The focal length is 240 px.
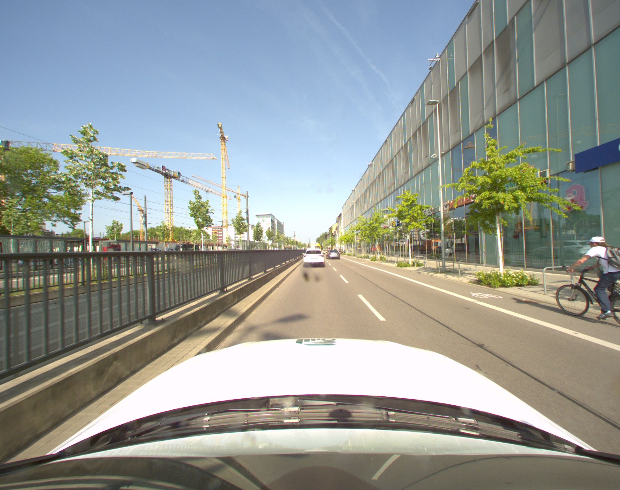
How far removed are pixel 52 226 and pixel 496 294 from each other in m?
50.5

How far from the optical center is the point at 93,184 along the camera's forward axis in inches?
406

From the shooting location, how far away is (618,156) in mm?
8669

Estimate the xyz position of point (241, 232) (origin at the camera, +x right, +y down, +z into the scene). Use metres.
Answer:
(-8.40, -1.46, 30.26)

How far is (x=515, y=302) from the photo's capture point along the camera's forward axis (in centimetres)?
670

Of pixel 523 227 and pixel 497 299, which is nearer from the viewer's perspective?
pixel 497 299

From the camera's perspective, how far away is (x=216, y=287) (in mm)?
5493

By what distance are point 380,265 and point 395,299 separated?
1586 cm

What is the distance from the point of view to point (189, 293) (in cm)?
444

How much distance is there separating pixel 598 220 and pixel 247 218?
3257cm

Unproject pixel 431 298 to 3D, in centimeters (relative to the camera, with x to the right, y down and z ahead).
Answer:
(373, 162, 740)

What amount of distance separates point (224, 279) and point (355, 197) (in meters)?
62.2

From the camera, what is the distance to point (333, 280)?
11781mm

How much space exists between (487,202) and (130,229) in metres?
18.0

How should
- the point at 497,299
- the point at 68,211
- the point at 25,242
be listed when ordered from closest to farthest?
1. the point at 497,299
2. the point at 25,242
3. the point at 68,211

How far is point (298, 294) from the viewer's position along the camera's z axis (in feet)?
27.5

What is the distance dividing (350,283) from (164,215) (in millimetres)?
84708

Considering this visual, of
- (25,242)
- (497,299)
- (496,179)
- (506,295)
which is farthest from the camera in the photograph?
(25,242)

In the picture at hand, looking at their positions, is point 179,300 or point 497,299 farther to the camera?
point 497,299

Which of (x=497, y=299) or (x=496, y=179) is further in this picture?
(x=496, y=179)

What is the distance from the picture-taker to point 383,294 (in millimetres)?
8102

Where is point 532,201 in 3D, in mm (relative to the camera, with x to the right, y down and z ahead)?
(8087, -1562, 8773)

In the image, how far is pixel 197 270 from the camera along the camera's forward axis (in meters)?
4.70
